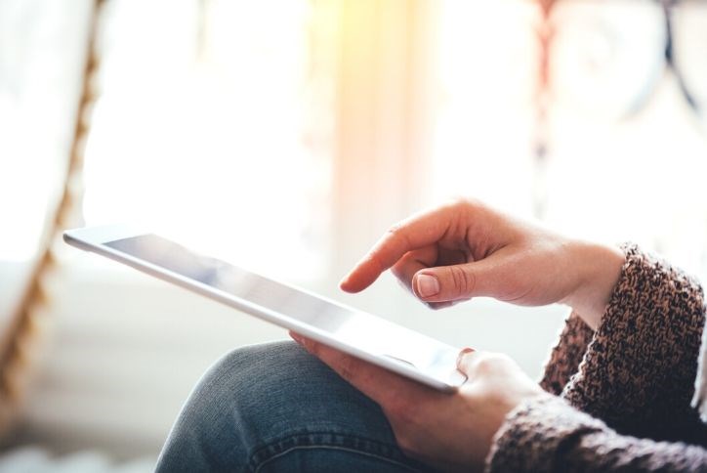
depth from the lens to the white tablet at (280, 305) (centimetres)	58.6
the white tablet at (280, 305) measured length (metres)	0.233
